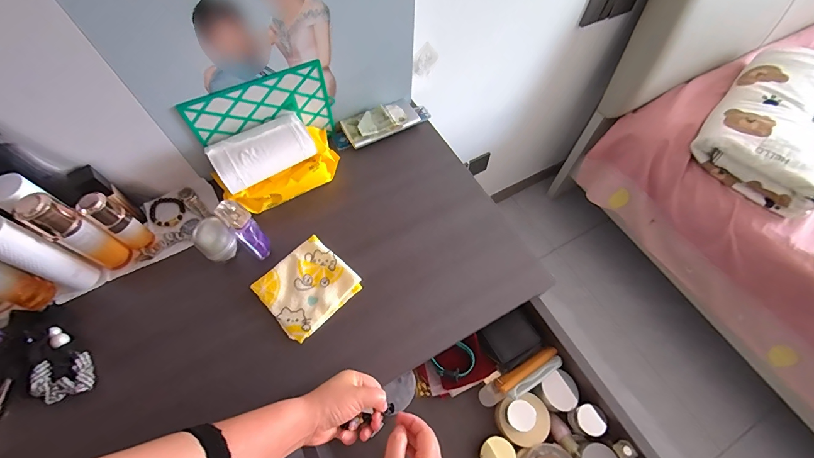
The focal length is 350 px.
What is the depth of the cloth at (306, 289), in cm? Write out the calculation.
Opposite edges: (273, 317), (343, 260)
Actual size ≈ 13.8 cm
Size in the image = √((343 - 273)² + (317 - 260)²) = 90 px
Distance from the camera = focal length × actual size / size in the image = 350 × 13.8 / 90 = 53.7 cm
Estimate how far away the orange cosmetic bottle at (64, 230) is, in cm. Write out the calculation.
Opposite edges: (19, 199), (130, 261)
Actual size ≈ 18.0 cm
Size in the image = √((130 - 19)² + (261 - 199)²) = 127 px
Distance from the camera = focal length × actual size / size in the image = 350 × 18.0 / 127 = 49.6 cm
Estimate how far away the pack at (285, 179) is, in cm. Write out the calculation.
Opposite edges: (224, 197), (330, 149)
Actual size ≈ 20.0 cm
Size in the image = √((330 - 224)² + (197 - 149)²) = 116 px
Distance from the camera = focal length × actual size / size in the image = 350 × 20.0 / 116 = 60.3 cm
